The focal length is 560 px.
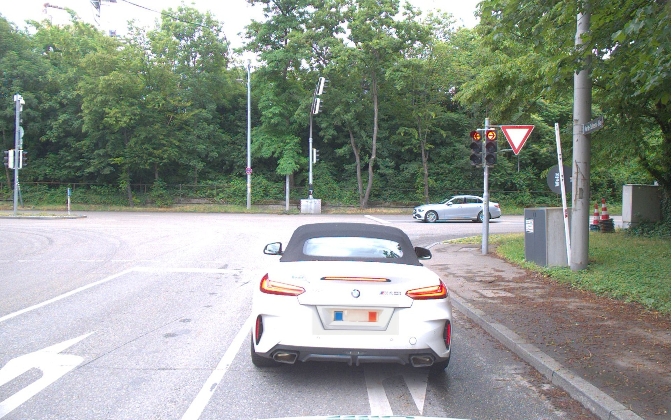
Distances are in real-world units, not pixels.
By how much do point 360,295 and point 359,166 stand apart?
35965mm

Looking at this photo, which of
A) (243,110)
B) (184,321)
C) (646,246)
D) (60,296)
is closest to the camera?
(184,321)

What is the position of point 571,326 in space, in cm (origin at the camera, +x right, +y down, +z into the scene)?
(279, 138, 682)

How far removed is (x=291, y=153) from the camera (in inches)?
1576

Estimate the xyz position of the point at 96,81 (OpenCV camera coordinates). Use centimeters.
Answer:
(-1614, -783, 3720)

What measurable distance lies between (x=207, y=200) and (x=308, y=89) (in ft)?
39.7

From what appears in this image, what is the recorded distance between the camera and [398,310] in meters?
4.67

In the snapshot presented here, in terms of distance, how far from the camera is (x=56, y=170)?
40407 millimetres

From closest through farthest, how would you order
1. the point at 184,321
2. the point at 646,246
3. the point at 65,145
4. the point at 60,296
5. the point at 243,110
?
the point at 184,321, the point at 60,296, the point at 646,246, the point at 65,145, the point at 243,110

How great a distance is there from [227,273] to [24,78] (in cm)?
3402

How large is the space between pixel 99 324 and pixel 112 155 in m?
33.9

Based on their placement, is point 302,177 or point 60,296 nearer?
point 60,296

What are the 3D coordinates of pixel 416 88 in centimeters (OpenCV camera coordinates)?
(514, -764, 3829)

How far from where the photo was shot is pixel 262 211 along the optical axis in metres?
39.2

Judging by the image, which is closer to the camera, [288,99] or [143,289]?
[143,289]

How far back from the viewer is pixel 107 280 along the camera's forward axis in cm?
1022

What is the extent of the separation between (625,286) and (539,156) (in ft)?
113

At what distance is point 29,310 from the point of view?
7.43 metres

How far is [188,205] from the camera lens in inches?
1587

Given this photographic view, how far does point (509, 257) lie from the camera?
14018 millimetres

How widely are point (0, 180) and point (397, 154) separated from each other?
94.6 feet

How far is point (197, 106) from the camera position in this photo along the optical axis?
4025 cm
